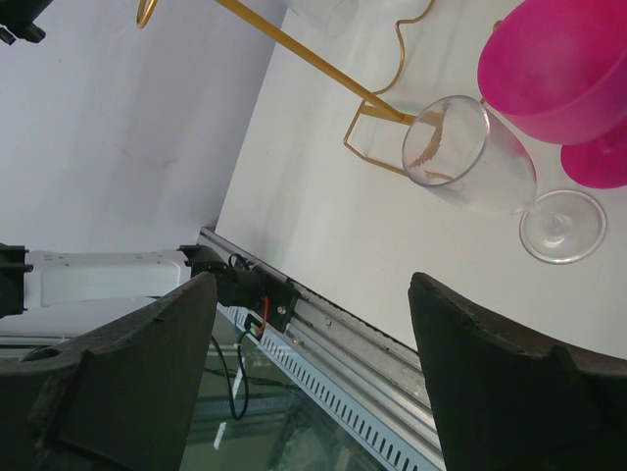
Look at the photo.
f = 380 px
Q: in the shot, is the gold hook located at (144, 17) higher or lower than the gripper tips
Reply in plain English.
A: The gold hook located at (144, 17) is higher in the shot.
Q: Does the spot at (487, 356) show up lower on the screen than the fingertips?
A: Yes.
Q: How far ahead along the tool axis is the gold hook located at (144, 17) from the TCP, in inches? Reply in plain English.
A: The forward distance from the fingertips along the approach axis to the gold hook located at (144, 17) is 8.4 in.
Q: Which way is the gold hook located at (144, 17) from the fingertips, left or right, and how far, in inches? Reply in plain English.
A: The horizontal offset in the image from the tool tip to the gold hook located at (144, 17) is 4.8 in to the left.
